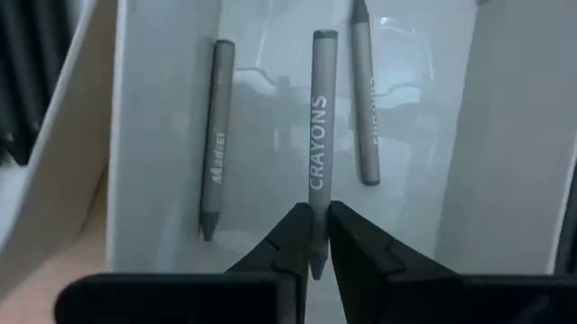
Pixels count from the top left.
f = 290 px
Toward which side of the frame must the grey crayon at <317, 143> be moved to get to the bin at <424, 107>? Say left or right. -> right
The grey crayon at <317, 143> is staying where it is; to get the bin at <424, 107> there, must it go farther from the camera or closer to it? -> closer
